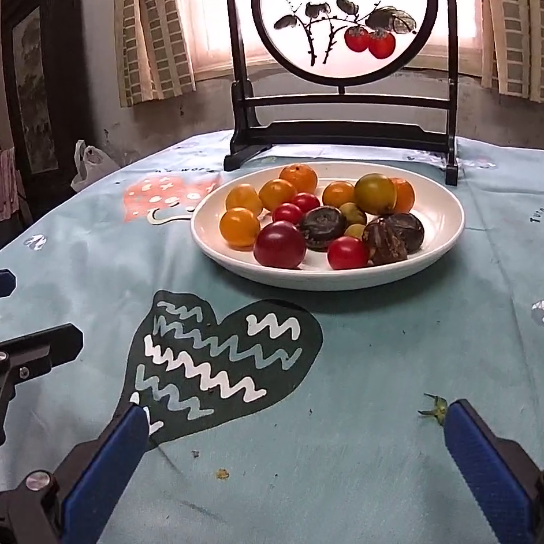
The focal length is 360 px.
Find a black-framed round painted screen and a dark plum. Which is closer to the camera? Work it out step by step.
Black-framed round painted screen: at (341, 13), depth ≈ 39.3 cm
Dark plum: at (279, 244), depth ≈ 26.1 cm
Compare the depths: 26.1 < 39.3
Closer: dark plum
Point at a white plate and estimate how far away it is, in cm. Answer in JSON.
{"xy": [442, 250], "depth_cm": 24.0}
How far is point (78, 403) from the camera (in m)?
0.197
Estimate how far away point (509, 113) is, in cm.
84.2
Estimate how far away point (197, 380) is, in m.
0.212
